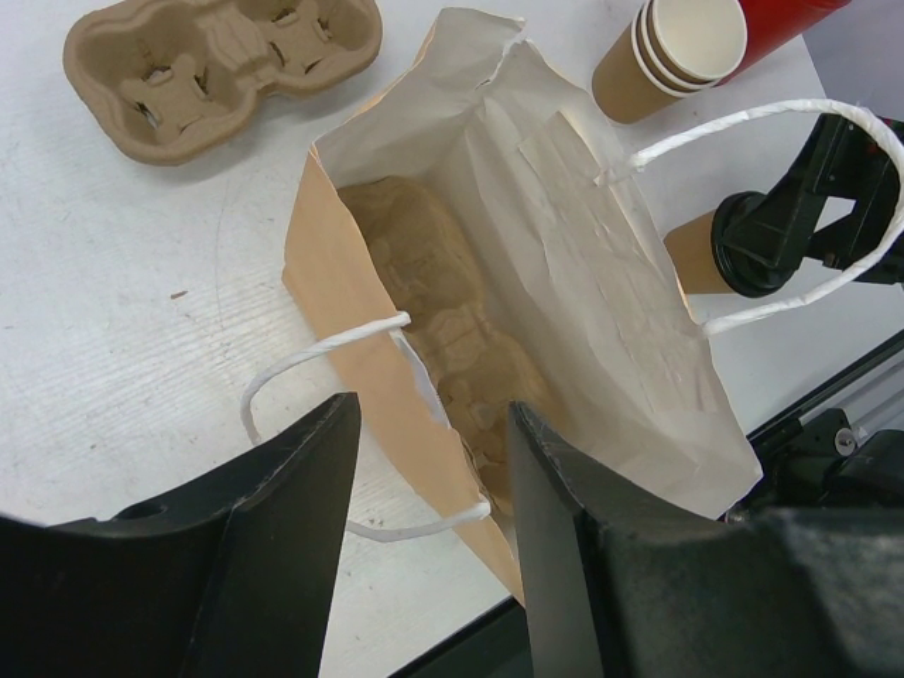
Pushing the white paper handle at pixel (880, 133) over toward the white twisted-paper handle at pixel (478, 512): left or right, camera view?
left
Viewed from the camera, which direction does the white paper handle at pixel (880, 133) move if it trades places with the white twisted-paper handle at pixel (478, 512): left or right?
left
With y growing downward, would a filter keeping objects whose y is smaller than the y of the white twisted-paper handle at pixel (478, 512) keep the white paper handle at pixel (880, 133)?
yes
